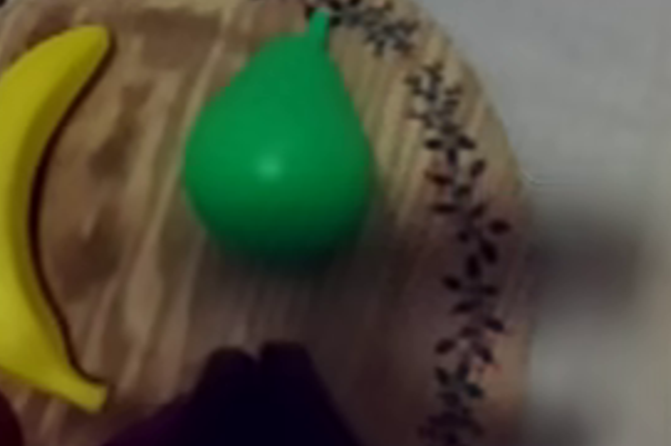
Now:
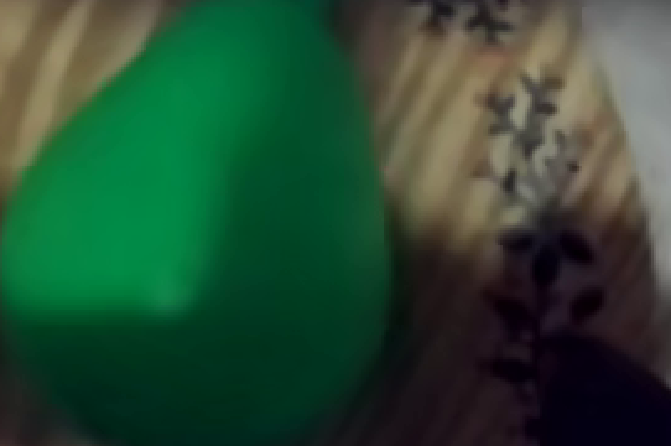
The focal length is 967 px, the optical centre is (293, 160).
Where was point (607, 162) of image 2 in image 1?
[473, 98]
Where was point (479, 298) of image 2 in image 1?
[420, 176]
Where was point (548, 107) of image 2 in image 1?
[439, 78]
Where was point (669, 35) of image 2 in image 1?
[504, 44]
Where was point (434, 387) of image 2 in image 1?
[406, 226]
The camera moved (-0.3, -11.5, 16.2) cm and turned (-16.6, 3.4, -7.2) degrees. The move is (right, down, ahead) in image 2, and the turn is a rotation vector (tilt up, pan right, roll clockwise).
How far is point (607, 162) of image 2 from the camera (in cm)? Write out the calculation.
Same point in image 1: (473, 98)
Lens distortion: too large to triangulate
Depth by eye ≈ 17.0 cm
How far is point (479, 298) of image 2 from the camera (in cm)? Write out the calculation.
Same point in image 1: (420, 176)
Lens distortion: small
With the camera's turn undone = (420, 176) rotated by (16.6, -3.4, 7.2) degrees = (380, -96)
Parallax in y = -96 - 298 = -394 px
Pixels from centre = -96 - 160 = -256 px
Depth = (focal length · move down - pixels from centre · move ahead) / parallax = (967 · (-11.5) - (-256) · 16.2) / (-394) = (-11120.5 - (-4147.2)) / (-394) = -6973.3 / (-394) = 17.7 cm
